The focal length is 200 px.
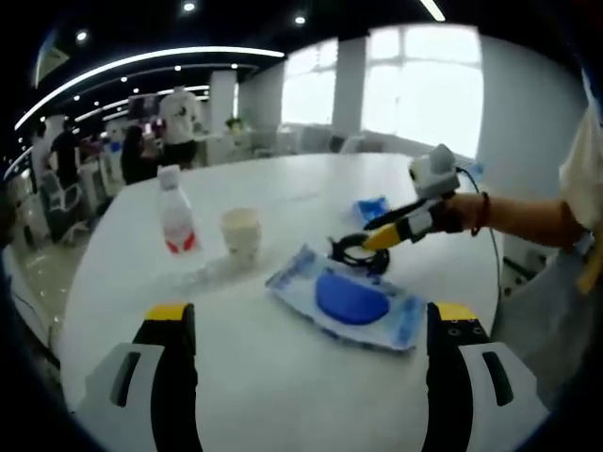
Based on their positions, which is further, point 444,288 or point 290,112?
point 290,112

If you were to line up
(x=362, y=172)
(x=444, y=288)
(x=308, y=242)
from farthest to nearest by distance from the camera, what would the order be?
(x=362, y=172) → (x=308, y=242) → (x=444, y=288)

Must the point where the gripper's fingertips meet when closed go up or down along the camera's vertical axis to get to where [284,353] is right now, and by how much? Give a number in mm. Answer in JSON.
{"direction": "down", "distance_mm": 98}

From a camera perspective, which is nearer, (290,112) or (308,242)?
(308,242)

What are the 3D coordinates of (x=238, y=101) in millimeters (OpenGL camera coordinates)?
(-2326, 3954, -5443)

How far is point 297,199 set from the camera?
22.81 inches

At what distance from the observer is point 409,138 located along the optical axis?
86.21 inches

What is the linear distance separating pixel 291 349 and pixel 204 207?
44.5 cm

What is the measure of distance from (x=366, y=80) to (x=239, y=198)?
112.87 inches

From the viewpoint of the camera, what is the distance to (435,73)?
5.062ft

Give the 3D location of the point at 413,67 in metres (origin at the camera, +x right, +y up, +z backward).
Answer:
(1.336, 1.981, -1.735)

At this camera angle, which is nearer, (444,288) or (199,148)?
(444,288)

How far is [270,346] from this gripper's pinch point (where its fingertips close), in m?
0.123

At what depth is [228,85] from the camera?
430.7cm

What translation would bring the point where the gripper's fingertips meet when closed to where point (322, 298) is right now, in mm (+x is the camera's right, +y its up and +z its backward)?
(20, -53, -127)

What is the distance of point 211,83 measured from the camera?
3.958 meters

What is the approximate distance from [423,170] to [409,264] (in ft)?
0.592

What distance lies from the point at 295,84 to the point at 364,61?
6.062ft

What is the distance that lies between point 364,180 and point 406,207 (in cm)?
54.7

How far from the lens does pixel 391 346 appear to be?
184 mm

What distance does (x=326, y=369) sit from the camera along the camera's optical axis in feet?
0.562

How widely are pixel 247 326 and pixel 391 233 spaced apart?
0.217 metres

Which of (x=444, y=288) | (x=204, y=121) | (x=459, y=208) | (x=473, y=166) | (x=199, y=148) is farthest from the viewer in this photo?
(x=204, y=121)

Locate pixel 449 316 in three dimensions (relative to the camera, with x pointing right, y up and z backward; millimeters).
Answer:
(69, -47, -72)

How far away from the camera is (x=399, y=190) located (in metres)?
0.739

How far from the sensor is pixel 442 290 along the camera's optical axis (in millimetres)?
274

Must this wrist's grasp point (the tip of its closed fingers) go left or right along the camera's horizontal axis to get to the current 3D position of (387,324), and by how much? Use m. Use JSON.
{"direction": "right", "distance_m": 0.103}
